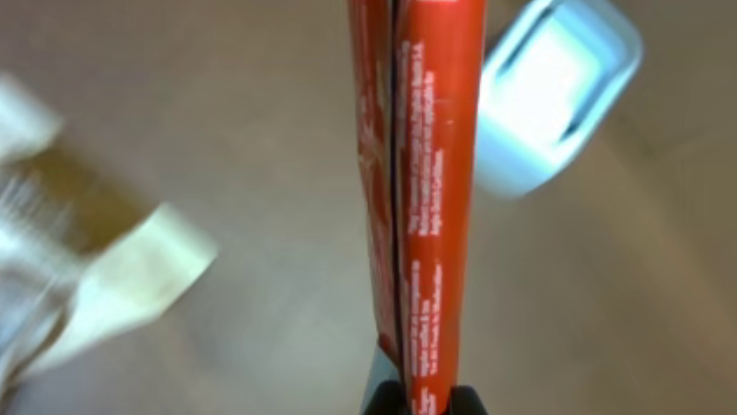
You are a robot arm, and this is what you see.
I want to know how far the point at <543, 223> is from the camera.
Answer: Seen from the camera, the point at <543, 223> lies at a depth of 43.4 centimeters.
What depth does the camera see the point at <547, 401> at?
Answer: The range from the camera to the point at <547, 401> is 40.7 centimeters.
Based on this photo, what's the distance between the point at <543, 223> and the point at <547, 401>?
Answer: The 3D distance between the point at <543, 223> and the point at <547, 401> comes to 13.4 centimeters.
Could you work out the distance between the point at <445, 340> and the point at <678, 316>?
Answer: The point at <445, 340> and the point at <678, 316> are 46.3 centimeters apart.
Tell me how far into the scene the point at <582, 384> sits, measured from the camera.
Answer: Looking through the camera, the point at <582, 384> is about 41.8 centimeters away.
Please identify which of the point at <657, 408> and the point at <452, 74> is nearest the camera.
Answer: The point at <657, 408> and the point at <452, 74> differ in depth, and the closer of them is the point at <452, 74>.
